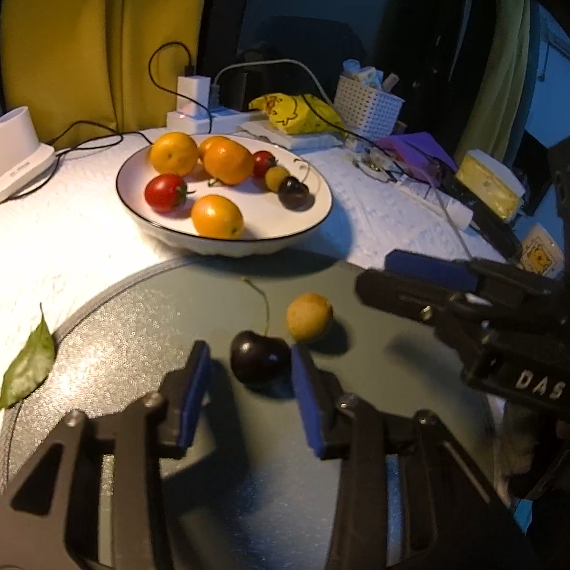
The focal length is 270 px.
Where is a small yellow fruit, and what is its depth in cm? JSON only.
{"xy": [309, 317], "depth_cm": 13.1}
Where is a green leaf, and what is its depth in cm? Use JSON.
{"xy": [29, 366], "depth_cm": 10.3}
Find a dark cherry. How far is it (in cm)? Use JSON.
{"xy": [260, 362], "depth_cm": 11.3}
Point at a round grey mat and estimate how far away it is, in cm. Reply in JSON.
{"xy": [145, 325], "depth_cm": 13.7}
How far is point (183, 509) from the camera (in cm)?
8.2
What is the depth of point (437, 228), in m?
0.272
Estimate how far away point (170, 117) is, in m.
0.317
